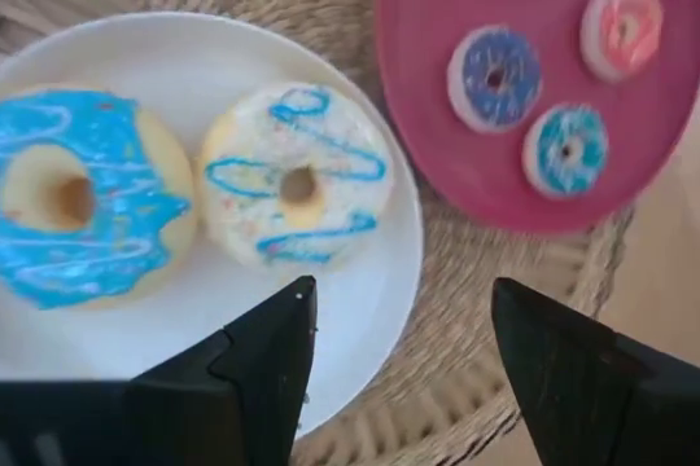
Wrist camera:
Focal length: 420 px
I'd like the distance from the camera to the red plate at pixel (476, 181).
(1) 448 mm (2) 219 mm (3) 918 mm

(2)

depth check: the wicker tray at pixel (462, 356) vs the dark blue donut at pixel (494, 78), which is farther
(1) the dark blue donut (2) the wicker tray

(2)

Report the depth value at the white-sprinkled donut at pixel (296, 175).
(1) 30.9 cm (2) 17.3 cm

(2)

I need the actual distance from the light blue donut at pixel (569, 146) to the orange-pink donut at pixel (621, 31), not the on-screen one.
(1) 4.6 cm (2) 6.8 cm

(2)

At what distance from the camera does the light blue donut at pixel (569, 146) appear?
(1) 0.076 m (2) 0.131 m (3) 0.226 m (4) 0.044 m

(3)

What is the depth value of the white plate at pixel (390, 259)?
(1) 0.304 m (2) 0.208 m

(2)

